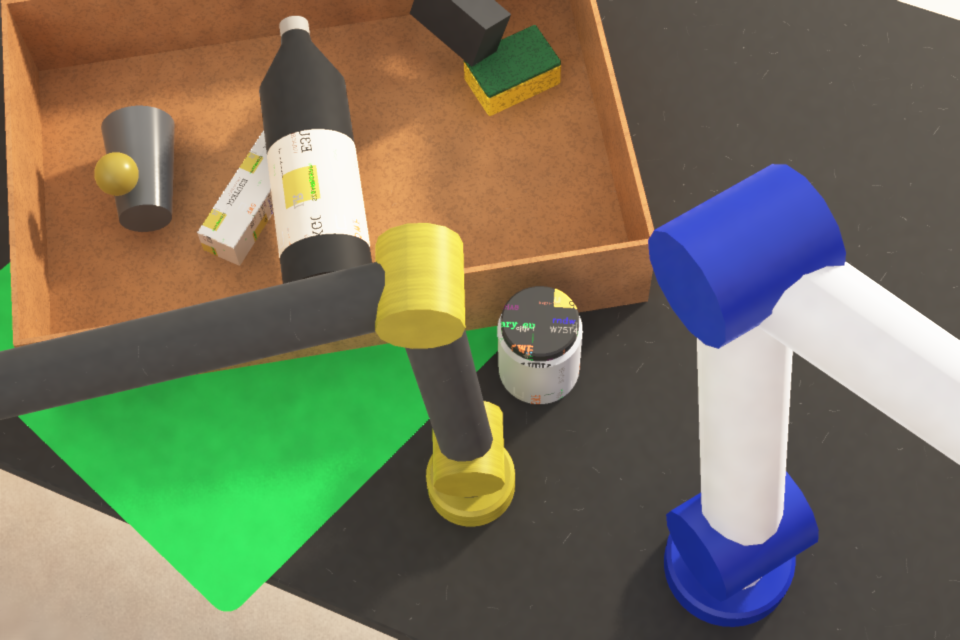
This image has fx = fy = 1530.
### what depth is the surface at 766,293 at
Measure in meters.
Roughly 0.98 m from the viewpoint.

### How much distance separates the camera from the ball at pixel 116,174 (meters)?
Looks like 1.50 m.

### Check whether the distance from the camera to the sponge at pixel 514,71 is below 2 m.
yes

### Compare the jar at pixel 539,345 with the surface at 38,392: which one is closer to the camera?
I'd say the surface at 38,392.

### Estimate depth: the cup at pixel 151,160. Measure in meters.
The depth is 1.55 m.

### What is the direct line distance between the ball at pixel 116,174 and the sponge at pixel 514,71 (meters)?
That's roughly 0.43 m.

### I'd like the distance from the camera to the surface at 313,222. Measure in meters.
That's 1.45 m.

